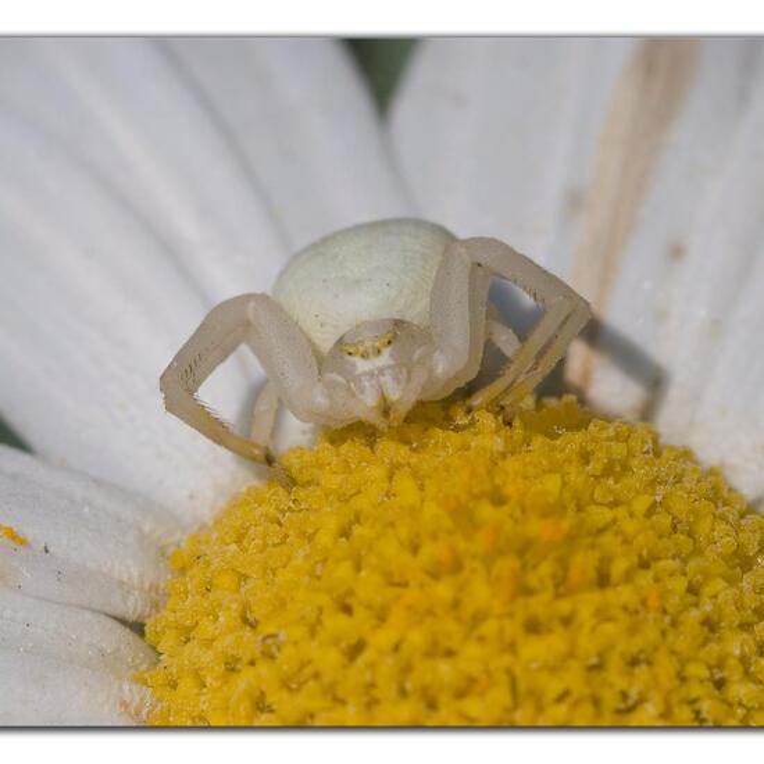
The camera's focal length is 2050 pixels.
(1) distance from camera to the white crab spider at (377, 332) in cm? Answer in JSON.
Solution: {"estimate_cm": 4.8}
